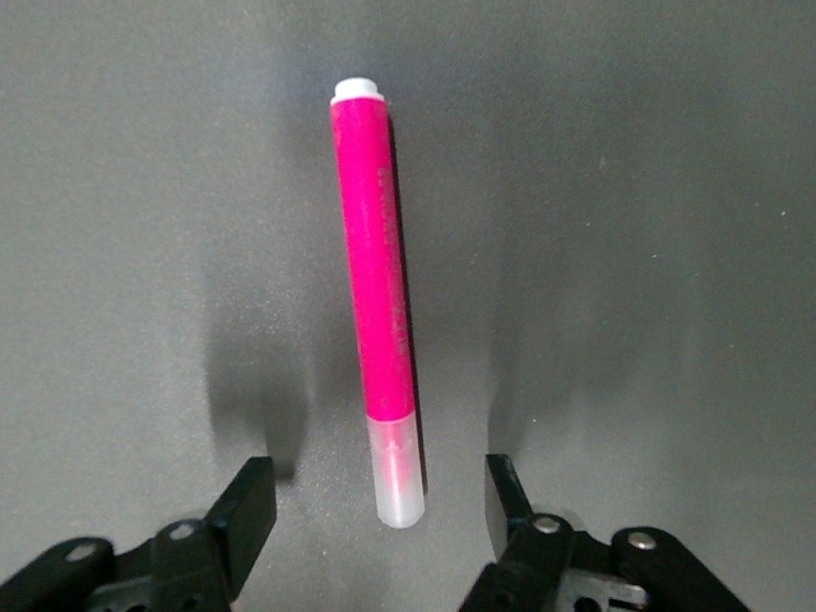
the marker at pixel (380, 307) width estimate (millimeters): 16
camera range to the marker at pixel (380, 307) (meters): 0.145
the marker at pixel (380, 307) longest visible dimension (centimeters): 13.6
